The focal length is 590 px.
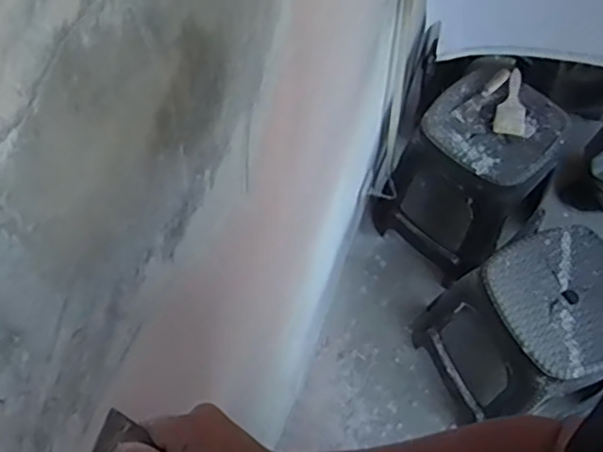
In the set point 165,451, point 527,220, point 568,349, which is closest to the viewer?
point 165,451

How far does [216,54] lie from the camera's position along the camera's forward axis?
385 millimetres

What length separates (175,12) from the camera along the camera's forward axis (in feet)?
1.025

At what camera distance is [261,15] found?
1.450ft

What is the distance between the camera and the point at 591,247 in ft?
4.130

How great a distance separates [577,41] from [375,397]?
1009 mm

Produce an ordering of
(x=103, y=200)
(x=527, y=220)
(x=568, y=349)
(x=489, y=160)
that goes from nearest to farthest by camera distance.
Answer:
(x=103, y=200), (x=568, y=349), (x=489, y=160), (x=527, y=220)

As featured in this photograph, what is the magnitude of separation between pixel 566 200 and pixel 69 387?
1.792 m

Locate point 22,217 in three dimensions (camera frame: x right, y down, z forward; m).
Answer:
(-0.117, -0.004, 0.243)

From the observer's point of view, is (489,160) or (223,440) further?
(489,160)

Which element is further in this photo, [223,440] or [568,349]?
[568,349]

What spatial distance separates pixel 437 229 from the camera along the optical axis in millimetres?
1621

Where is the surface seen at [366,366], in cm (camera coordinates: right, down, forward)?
(17.2, 37.3, 160.4)

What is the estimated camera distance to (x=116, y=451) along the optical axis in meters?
0.397

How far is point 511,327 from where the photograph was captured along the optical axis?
46.44 inches

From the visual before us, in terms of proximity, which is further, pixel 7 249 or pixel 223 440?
pixel 223 440

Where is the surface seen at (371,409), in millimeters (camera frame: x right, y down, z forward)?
(178, 470, 1555)

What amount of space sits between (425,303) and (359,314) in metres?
0.198

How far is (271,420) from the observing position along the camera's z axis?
1.345m

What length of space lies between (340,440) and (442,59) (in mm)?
967

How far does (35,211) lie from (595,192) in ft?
6.138

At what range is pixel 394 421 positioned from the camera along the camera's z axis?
61.16 inches

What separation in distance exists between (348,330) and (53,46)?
1.473 meters
